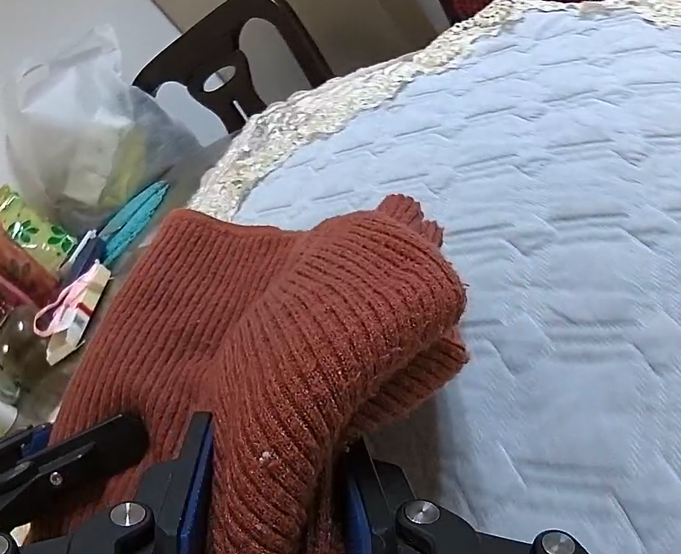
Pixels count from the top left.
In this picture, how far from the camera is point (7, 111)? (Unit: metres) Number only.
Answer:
0.647
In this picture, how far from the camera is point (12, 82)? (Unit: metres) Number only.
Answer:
0.596
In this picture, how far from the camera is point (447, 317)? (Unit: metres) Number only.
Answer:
0.107
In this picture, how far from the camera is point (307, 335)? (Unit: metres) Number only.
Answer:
0.096
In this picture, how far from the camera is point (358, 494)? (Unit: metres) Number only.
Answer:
0.081
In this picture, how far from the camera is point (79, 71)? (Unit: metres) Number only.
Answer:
0.679
